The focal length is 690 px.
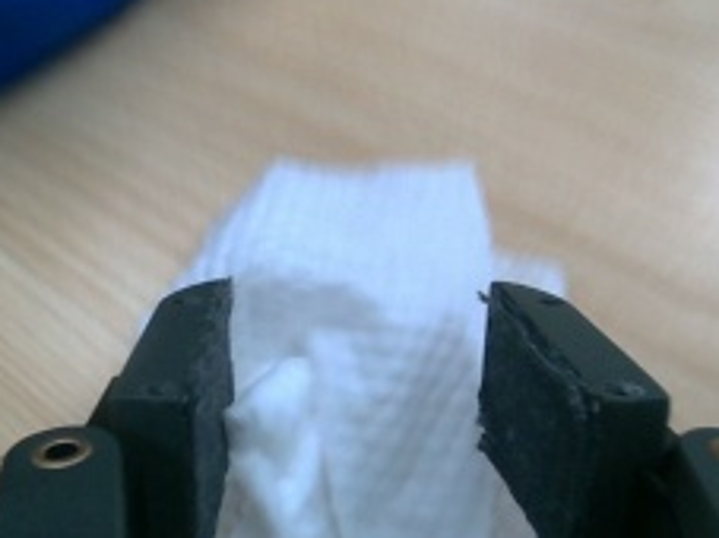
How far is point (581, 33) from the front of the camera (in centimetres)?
18.6

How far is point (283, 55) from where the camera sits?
0.176m

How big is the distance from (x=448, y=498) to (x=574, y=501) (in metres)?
0.023

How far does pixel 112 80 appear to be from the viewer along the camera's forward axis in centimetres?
16.8

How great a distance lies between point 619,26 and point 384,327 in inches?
4.96

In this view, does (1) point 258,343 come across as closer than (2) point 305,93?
Yes

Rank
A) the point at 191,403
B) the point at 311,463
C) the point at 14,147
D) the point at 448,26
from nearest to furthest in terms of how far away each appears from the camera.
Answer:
1. the point at 191,403
2. the point at 311,463
3. the point at 14,147
4. the point at 448,26

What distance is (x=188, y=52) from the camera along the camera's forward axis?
175 millimetres

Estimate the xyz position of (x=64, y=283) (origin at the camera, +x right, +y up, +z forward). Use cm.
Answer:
(-5.9, -0.3, 13.2)

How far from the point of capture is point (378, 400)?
3.91 inches

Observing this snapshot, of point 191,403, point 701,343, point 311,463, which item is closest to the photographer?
point 191,403

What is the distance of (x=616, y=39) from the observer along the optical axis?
18.5 centimetres

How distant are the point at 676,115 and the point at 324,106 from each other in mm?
83

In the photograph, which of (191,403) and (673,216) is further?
(673,216)

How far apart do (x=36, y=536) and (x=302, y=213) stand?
8.7 cm

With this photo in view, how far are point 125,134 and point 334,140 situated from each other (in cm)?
4.9

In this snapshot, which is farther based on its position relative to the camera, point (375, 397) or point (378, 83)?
point (378, 83)

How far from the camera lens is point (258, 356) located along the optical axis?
0.349 ft

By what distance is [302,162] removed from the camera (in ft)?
0.507

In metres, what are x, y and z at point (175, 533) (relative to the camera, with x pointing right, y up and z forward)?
(-0.019, -0.027, 0.068)

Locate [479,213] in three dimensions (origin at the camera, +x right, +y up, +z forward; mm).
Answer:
(25, 11, 146)

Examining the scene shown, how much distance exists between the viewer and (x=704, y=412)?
12.4cm
